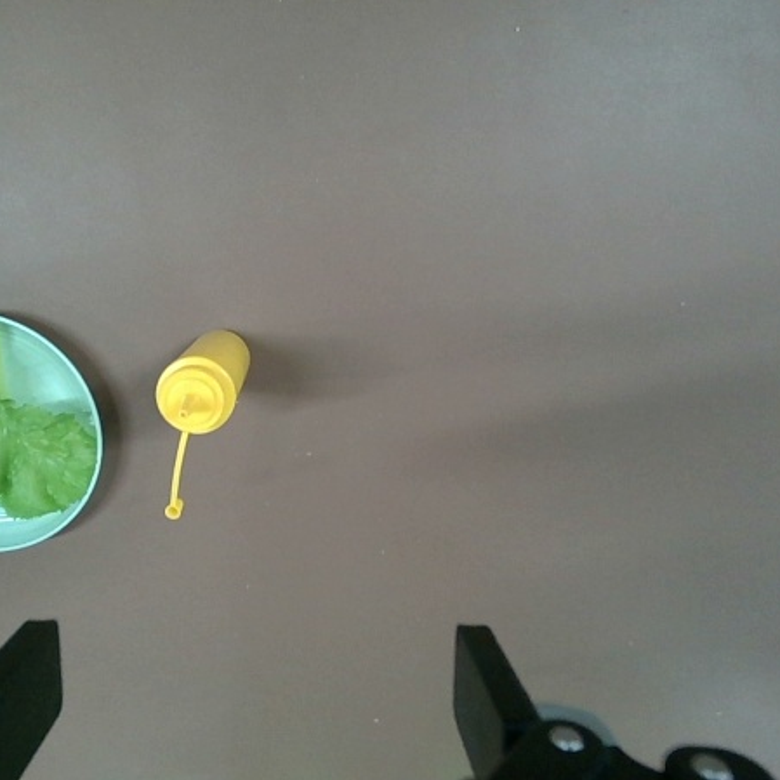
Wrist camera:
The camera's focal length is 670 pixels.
Holding the gripper still, which way must the yellow squeeze bottle at (202, 383) be shifted, left or right as the camera sees it, to end up at the gripper?
A: right
B: left
A
Viewing this image upside down (turned, not mirrored), which side of the yellow squeeze bottle at (202, 383) is the lettuce leaf on, right or left?
A: right
B: left
A
With x increasing rightward, is the step dx from the lettuce leaf to the image centre positive?
A: no
B: yes
B
